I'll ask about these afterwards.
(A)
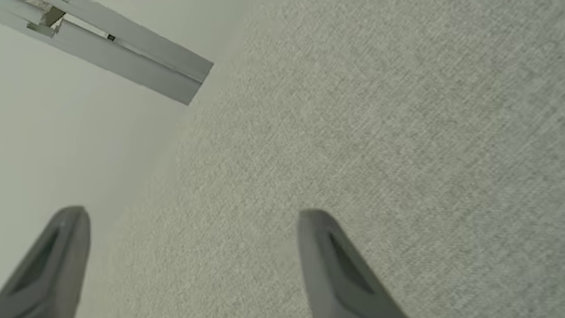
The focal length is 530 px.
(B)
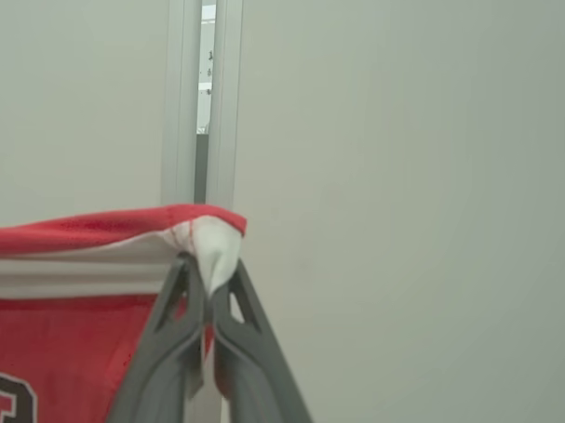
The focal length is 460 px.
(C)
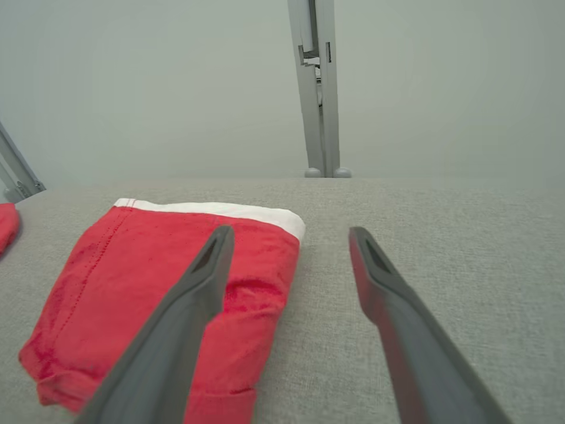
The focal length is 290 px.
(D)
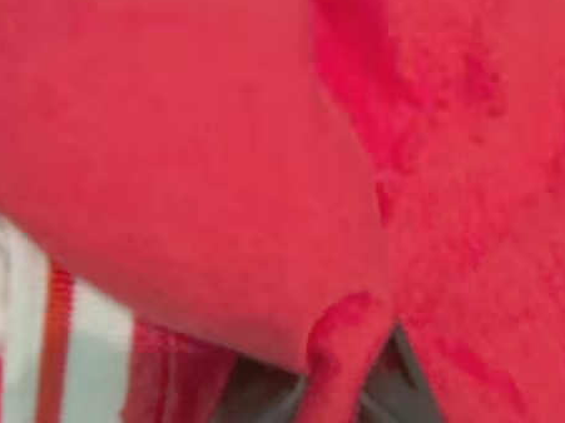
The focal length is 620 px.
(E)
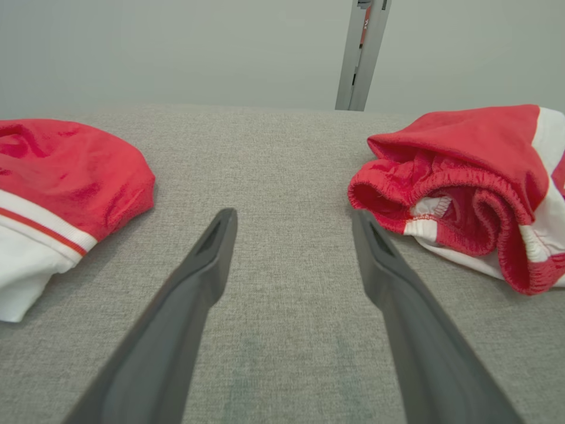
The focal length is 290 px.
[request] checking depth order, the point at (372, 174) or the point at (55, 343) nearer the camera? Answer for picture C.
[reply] The point at (55, 343).
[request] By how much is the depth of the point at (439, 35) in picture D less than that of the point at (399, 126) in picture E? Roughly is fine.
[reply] 22 centimeters.
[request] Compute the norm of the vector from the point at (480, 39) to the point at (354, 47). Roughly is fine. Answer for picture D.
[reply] Roughly 3 centimeters.
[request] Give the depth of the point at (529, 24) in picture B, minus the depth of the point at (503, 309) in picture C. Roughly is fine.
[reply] 33 centimeters.
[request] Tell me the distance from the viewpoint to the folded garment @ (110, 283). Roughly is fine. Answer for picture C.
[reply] Roughly 19 centimeters.
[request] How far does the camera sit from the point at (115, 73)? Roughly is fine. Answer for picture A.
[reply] Roughly 71 centimeters.
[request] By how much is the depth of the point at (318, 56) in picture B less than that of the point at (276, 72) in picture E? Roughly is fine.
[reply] 9 centimeters.
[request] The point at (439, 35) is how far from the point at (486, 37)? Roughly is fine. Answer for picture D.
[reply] Roughly 1 centimeter.
